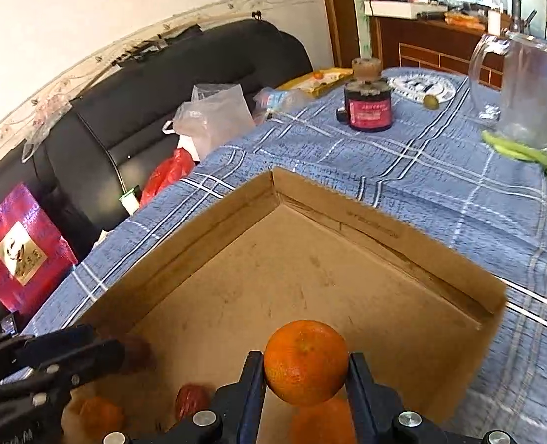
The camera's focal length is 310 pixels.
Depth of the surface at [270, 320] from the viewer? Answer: I'd estimate 18.9 centimetres.
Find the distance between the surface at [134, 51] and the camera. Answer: The surface at [134, 51] sits about 98.2 centimetres away.
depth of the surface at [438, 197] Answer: Looks like 21.3 centimetres.
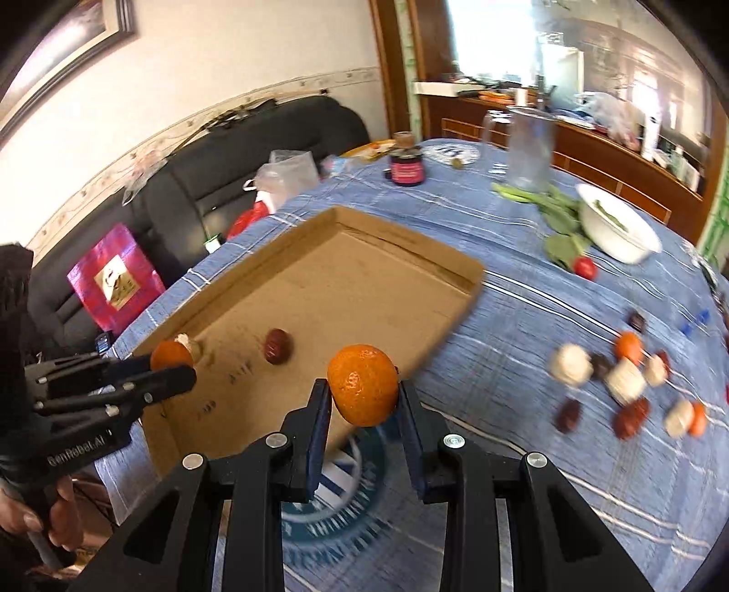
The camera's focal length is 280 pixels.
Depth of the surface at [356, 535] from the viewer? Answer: I'd estimate 13.6 centimetres.
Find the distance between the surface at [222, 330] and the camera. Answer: The surface at [222, 330] sits about 26.5 centimetres away.
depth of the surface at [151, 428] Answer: Looks like 16.8 centimetres.
